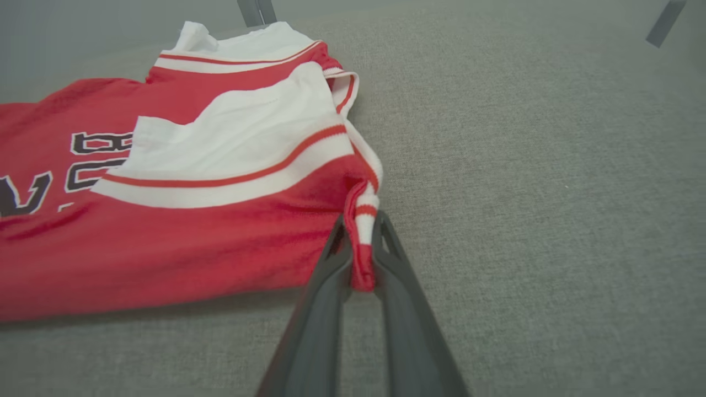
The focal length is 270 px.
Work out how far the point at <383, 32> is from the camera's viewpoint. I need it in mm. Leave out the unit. 267
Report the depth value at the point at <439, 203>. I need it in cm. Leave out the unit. 14.4
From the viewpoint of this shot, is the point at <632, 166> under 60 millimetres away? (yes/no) no
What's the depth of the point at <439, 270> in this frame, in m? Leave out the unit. 0.125
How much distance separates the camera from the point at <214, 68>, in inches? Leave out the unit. 8.5
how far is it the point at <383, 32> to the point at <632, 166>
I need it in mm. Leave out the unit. 228
